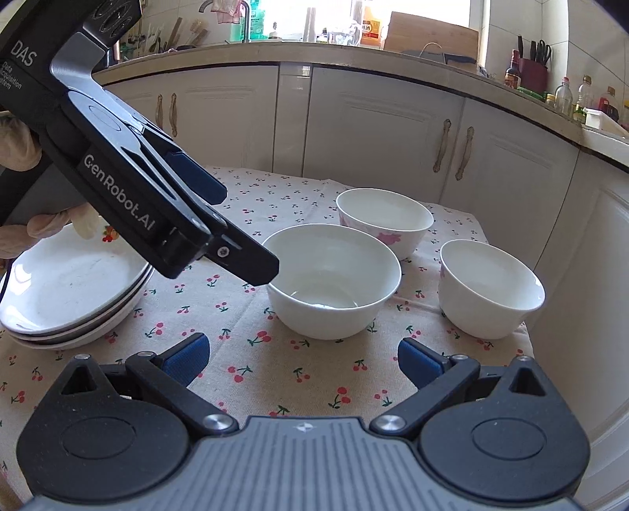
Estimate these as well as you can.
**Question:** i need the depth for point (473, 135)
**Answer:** Close to 0.575 m.

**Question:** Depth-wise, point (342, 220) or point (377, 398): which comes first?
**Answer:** Point (377, 398) is closest.

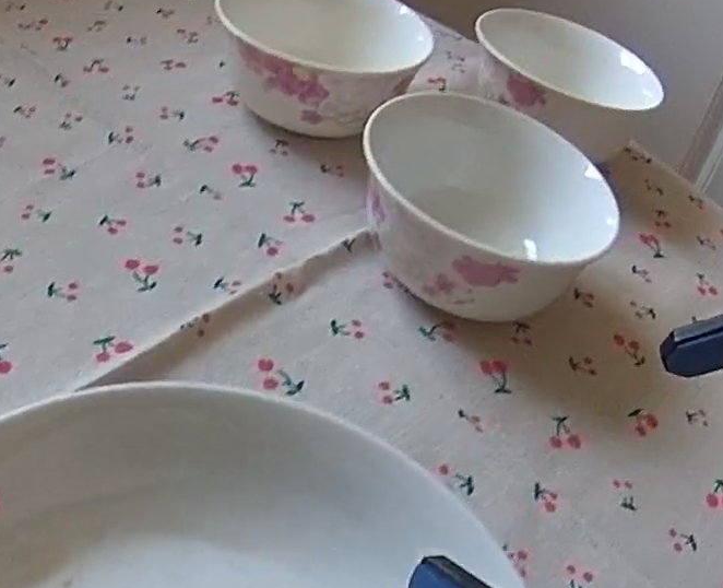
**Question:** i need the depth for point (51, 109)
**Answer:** Close to 0.377 m.

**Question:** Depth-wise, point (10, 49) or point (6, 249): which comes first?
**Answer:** Point (6, 249) is closest.

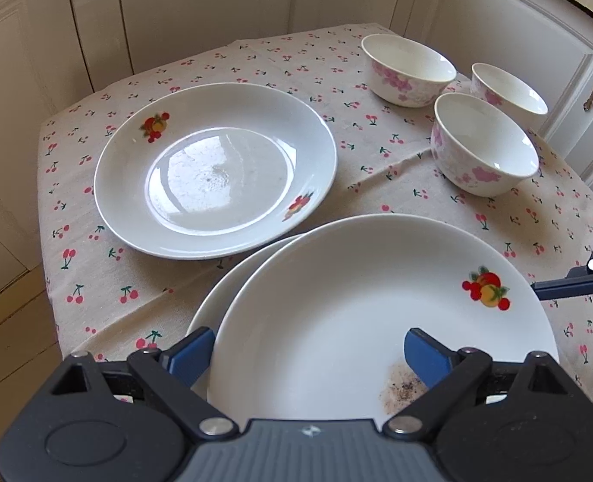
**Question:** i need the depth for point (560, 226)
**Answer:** Close to 0.253 m.

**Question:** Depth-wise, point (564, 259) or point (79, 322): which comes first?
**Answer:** Point (79, 322) is closest.

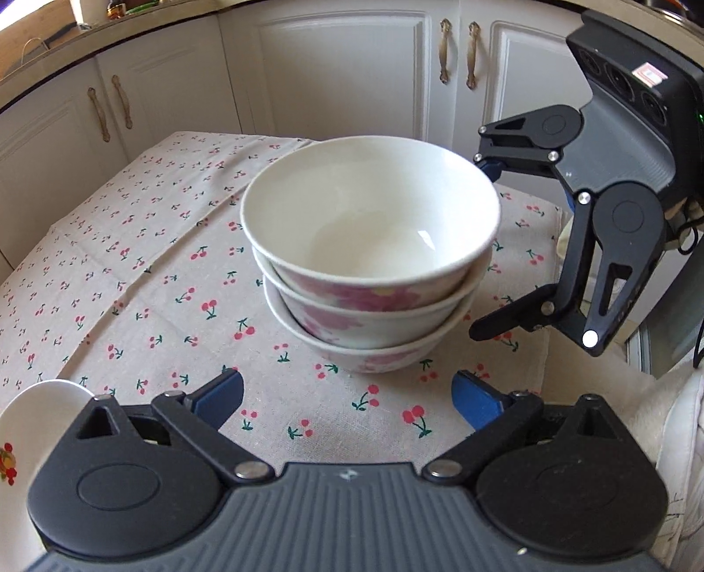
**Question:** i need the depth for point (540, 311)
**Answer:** Close to 0.140 m.

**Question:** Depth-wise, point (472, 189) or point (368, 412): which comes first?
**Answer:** Point (472, 189) is closest.

